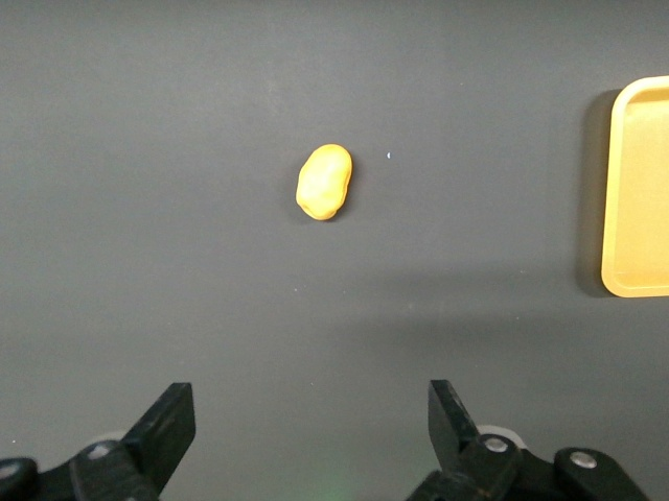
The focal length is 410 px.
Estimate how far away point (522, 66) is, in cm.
48.9
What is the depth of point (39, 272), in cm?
58.5
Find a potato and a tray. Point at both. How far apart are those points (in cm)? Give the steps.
Potato: at (322, 183), depth ≈ 49.0 cm
Tray: at (638, 188), depth ≈ 50.3 cm
Offset in the image plane ≈ 39.5 cm
Depth offset = 50.3 − 49.0 = 1.3 cm
Distance = √(offset in the image plane² + depth offset²) = √(39.5² + 1.3²) = 39.5 cm
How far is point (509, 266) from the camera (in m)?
0.543
